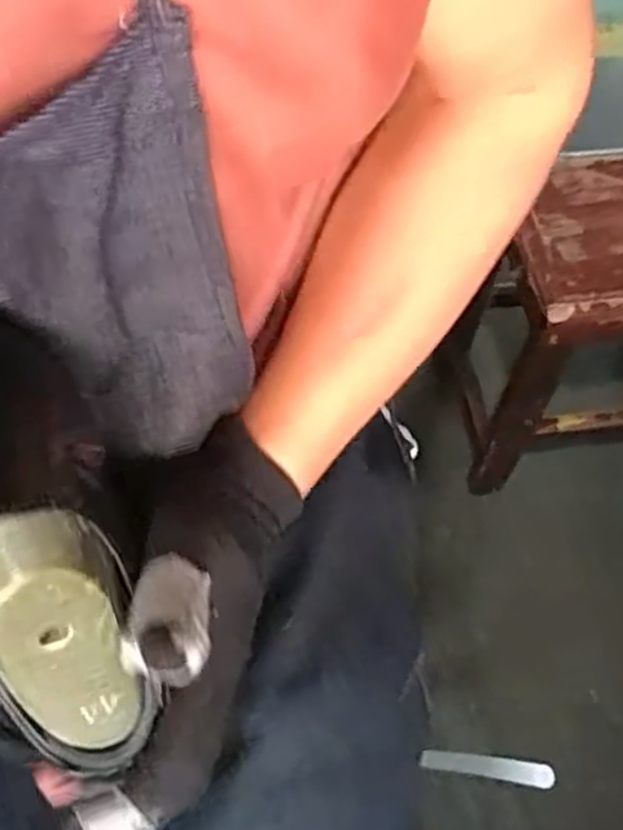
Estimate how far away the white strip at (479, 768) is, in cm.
45.7
